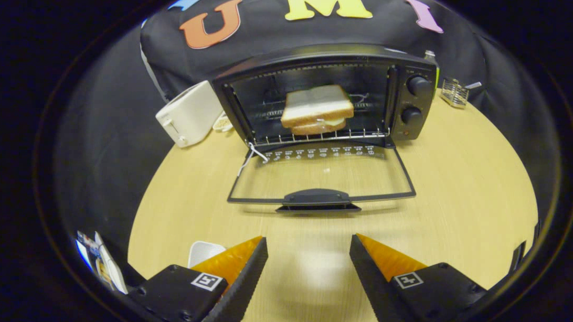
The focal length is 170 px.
> Do you think the black toaster oven @ (330, 94) or the white pop-up toaster @ (189, 114) is closer to the camera?
Options: the black toaster oven | the white pop-up toaster
the black toaster oven
> Do you think the white dish @ (203, 252) or pixel (194, 77) is closer to the camera?
Options: pixel (194, 77) | the white dish @ (203, 252)
the white dish @ (203, 252)
> Do you think pixel (240, 214) or pixel (279, 153) is closer to the camera?
Options: pixel (279, 153) | pixel (240, 214)
pixel (240, 214)
> Do you think pixel (416, 138) or pixel (444, 174) is closer to the camera?
Options: pixel (444, 174) | pixel (416, 138)
pixel (444, 174)
> How far away from the viewer does pixel (435, 191) sit?
Options: 36.4 centimeters | 17.5 centimeters
17.5 centimeters
> How far is pixel (316, 128) from me, looking through this camera?
Options: 38.0 centimeters | 22.8 centimeters
22.8 centimeters
